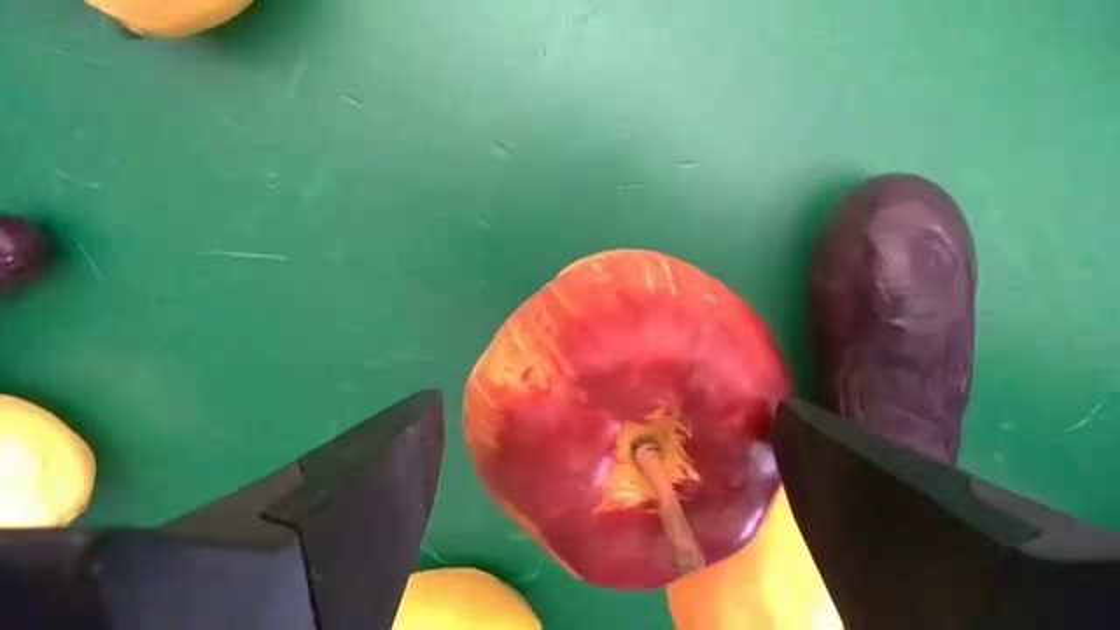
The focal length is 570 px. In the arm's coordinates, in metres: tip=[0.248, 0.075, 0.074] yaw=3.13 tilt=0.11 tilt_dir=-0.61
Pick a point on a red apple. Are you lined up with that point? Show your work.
Red apple: pixel (627, 438)
Spot straight below the gripper: (613, 414)
Offset right in the picture ≈ 0.003 m
Offset up in the picture ≈ -0.001 m
Picture right, in the arm's axes = (cos(yaw), sin(yaw)) = (cos(3.13), sin(3.13)) = (-1.000, 0.012)
Picture up, in the arm's axes = (-sin(yaw), cos(yaw)) = (-0.012, -1.000)
Move = offset right · picture right + offset up · picture up = 0.003 · (-1.000, 0.012) + (-0.001) · (-0.012, -1.000) = (-0.003, 0.001) m
Target = tip + move = (0.248, 0.075) + (-0.003, 0.001) = (0.245, 0.076) m
Distance to move = √((-0.003)² + 0.001²) = 0.003 m
Lined up (within 0.02 m)? 0.003 < 0.02, so yes
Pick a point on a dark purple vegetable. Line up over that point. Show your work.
Dark purple vegetable: pixel (893, 307)
Spot straight below the gripper: (613, 414)
Offset right in the picture ≈ 0.072 m
Offset up in the picture ≈ 0.010 m
Picture right, in the arm's axes = (cos(yaw), sin(yaw)) = (cos(3.13), sin(3.13)) = (-1.000, 0.012)
Picture up, in the arm's axes = (-sin(yaw), cos(yaw)) = (-0.012, -1.000)
Move = offset right · picture right + offset up · picture up = 0.072 · (-1.000, 0.012) + 0.010 · (-0.012, -1.000) = (-0.072, -0.009) m
Target = tip + move = (0.248, 0.075) + (-0.072, -0.009) = (0.176, 0.066) m
Distance to move = √((-0.072)² + (-0.009)²) = 0.073 m
Lined up before the move (within 0.02 m)? 0.073 ≥ 0.02, so no
